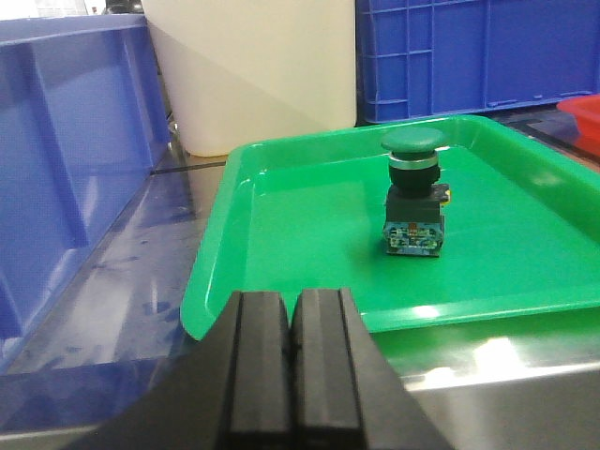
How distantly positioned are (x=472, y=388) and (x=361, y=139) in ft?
1.05

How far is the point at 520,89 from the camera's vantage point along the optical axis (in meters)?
0.57

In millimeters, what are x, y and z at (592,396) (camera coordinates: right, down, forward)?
(117, 74, 180)

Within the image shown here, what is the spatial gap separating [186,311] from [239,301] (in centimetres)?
12.2

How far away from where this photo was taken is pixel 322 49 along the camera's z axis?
20.09 inches

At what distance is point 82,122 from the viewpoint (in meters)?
0.36

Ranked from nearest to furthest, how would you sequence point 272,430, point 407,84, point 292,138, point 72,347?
point 272,430 < point 72,347 < point 292,138 < point 407,84

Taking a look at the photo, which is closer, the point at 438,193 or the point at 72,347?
the point at 72,347

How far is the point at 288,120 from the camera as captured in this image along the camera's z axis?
1.769ft

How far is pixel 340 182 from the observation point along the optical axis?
16.88 inches

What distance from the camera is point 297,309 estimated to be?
0.10m

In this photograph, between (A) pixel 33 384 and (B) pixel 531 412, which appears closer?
(B) pixel 531 412

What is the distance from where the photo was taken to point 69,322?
0.897 ft

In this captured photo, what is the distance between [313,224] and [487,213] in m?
0.13

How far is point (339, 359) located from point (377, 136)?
1.354 ft

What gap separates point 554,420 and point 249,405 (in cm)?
15.6

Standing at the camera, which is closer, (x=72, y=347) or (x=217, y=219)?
(x=72, y=347)

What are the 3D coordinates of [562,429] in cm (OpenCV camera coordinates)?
(10.2, 8.3, 17.3)

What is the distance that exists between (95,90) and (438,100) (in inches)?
15.28

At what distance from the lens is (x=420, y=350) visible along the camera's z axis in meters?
0.21

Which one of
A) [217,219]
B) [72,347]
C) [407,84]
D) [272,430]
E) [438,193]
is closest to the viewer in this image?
[272,430]

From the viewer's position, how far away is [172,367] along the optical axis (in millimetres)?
224

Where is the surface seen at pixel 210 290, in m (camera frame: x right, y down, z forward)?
(-0.039, 0.042, 0.231)
